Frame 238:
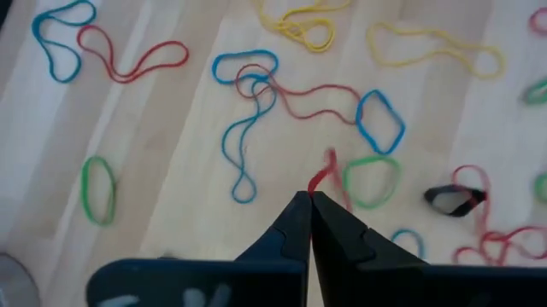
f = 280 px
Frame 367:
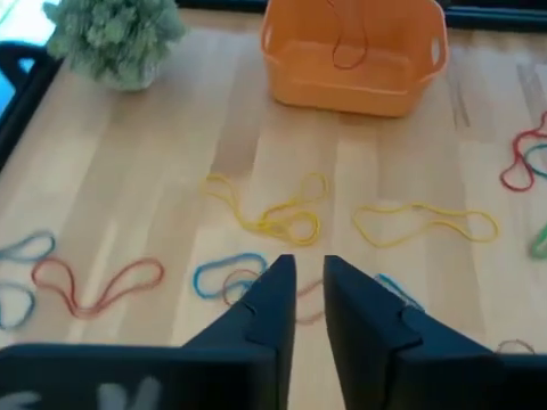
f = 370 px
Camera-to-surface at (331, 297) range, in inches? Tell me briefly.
Maybe 3.7 inches.

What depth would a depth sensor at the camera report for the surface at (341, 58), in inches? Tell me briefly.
Roughly 19.7 inches.

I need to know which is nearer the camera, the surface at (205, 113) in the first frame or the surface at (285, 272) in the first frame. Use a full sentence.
That would be the surface at (285, 272) in the first frame.

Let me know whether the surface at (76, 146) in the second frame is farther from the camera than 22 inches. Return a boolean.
False

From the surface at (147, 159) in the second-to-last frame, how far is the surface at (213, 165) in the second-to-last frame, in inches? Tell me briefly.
About 2.9 inches.

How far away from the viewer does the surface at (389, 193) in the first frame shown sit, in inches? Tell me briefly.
Estimated at 11.4 inches.

